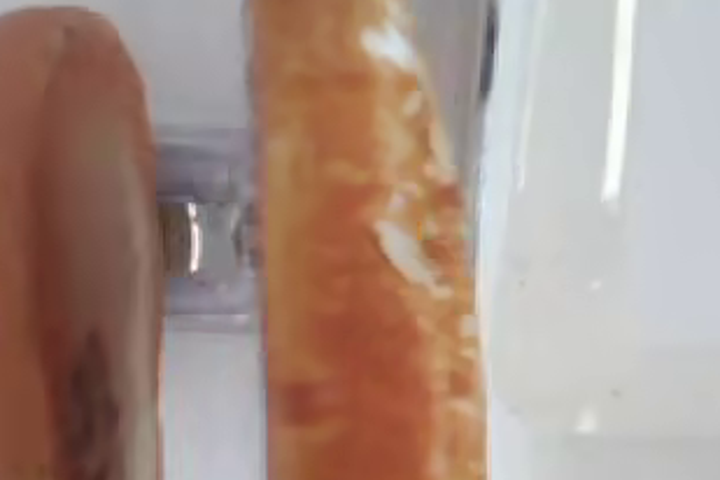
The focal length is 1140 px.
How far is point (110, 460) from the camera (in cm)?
14.5
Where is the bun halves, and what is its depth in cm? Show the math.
Pixel: (362, 390)
Edges: (267, 409), (486, 400)
Apparent size = sqrt((486 - 267)**2 + (409 - 400)**2) = 219 px
Real size ~ 1.7 cm
Distance from the camera = focal length * real size / apparent size = 1140 * 1.7 / 219 = 8.8 cm
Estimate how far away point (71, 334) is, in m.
0.130
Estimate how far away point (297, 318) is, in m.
0.089
